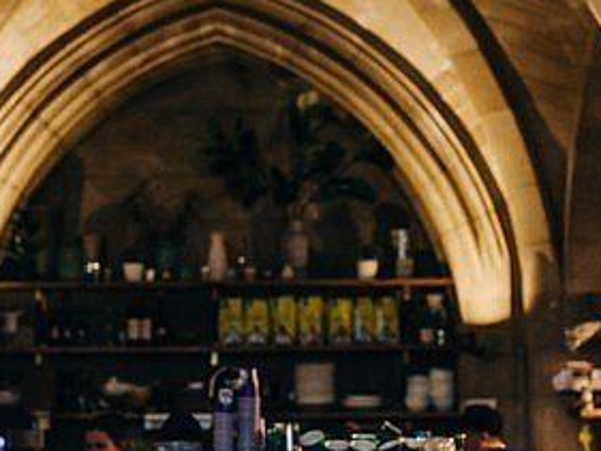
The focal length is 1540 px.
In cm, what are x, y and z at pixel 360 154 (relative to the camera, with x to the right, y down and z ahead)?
(40, -48, 1052)

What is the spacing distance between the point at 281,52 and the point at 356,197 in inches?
44.3

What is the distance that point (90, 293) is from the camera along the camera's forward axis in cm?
1056

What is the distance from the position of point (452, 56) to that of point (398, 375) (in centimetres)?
240

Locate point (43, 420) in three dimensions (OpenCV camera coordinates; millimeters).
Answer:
(-1717, 1302, 10168)

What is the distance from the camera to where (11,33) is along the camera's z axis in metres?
8.95

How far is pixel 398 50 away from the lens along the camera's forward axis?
942cm

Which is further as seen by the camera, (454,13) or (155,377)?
(155,377)

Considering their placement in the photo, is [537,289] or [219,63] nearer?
[537,289]

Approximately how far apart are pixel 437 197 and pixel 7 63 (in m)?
2.88

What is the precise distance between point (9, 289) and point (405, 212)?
278 centimetres

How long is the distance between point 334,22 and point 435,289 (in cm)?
209

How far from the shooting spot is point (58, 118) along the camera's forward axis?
999cm

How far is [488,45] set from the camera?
28.9ft

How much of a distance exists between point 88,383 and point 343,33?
2.89 metres

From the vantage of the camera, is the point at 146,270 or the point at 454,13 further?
the point at 146,270

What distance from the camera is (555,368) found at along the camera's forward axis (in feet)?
29.9

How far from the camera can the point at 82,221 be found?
421 inches

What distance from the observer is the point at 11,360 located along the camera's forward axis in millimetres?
10383

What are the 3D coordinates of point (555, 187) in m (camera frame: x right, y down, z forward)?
(1.47, -0.22, 8.99)

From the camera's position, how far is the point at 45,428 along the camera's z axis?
10229mm
